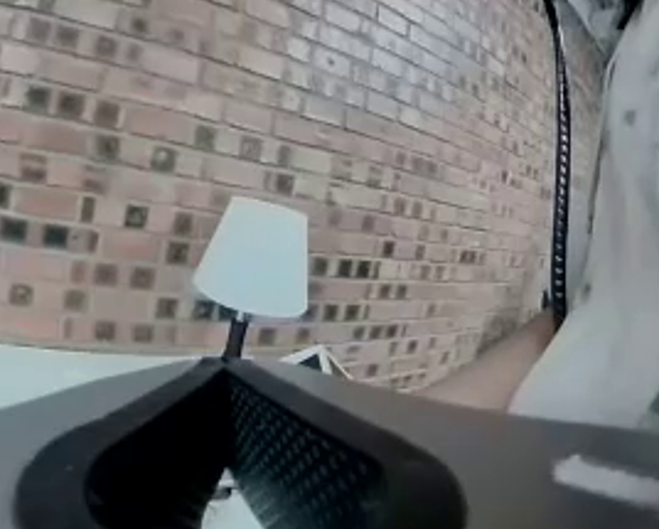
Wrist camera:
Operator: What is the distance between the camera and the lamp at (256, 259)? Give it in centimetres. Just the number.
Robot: 61.0
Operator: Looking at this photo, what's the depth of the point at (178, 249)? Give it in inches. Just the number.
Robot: 26.7
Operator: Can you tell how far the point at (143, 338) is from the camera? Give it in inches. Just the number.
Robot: 27.0
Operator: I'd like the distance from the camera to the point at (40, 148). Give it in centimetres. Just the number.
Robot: 47.1
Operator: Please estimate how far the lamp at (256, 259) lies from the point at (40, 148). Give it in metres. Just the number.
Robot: 0.421
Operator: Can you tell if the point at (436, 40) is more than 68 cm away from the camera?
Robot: Yes.
